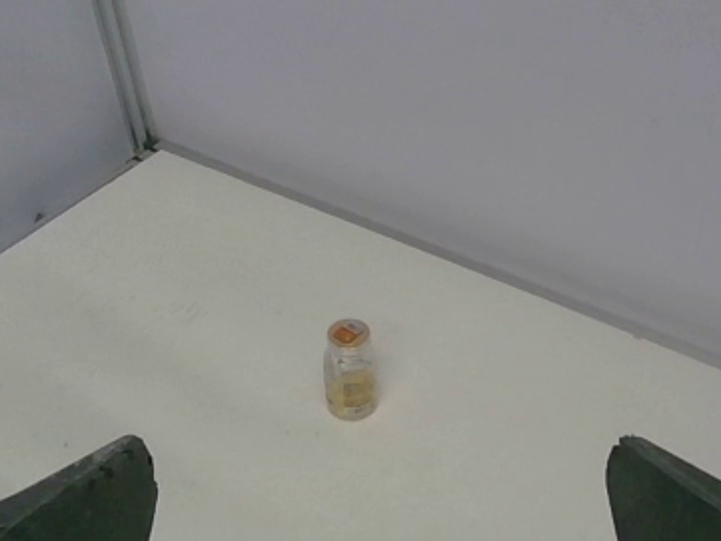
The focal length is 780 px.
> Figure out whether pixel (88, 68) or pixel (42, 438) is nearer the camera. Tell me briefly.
pixel (42, 438)
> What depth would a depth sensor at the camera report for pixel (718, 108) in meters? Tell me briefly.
I'd estimate 0.684 m.
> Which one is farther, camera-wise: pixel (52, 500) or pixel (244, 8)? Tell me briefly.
Farther: pixel (244, 8)
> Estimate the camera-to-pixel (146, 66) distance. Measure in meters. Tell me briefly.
Roughly 1.103 m.
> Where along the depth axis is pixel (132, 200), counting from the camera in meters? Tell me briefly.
I'd say 1.029 m.
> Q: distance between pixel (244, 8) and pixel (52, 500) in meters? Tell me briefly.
Straight line: 0.906 m.
